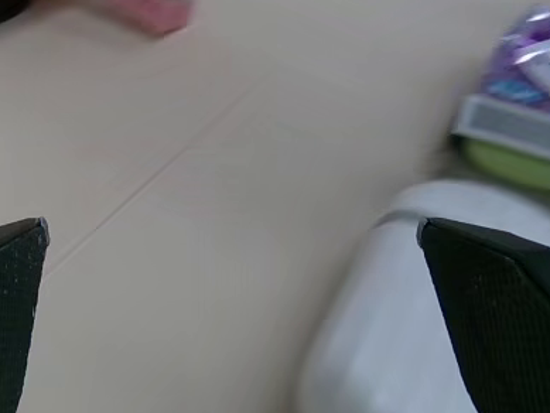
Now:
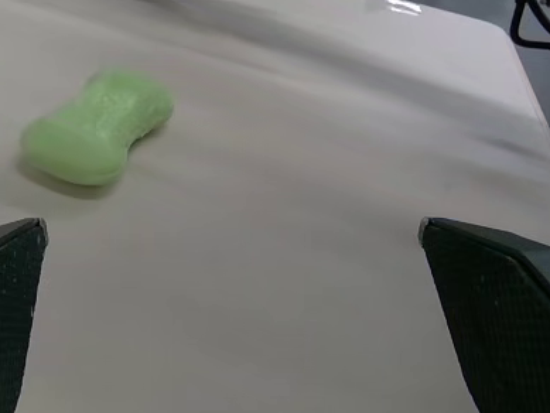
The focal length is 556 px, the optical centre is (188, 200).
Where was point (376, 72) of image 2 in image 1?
out of view
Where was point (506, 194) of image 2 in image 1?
out of view
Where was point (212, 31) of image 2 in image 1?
out of view
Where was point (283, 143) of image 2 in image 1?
out of view
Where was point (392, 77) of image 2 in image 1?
out of view
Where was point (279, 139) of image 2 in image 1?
out of view
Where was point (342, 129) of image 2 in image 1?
out of view
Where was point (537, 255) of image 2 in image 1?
on the gripper
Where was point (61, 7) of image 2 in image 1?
out of view
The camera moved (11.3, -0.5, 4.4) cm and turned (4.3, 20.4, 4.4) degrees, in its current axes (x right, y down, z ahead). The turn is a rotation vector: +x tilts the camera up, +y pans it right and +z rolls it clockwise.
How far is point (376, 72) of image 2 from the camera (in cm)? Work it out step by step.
Match in image 1: out of view, so can't triangulate
Depth by eye ≈ 43.6 cm
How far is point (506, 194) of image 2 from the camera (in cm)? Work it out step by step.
Match in image 1: out of view, so can't triangulate
Depth by eye ≈ 32.9 cm
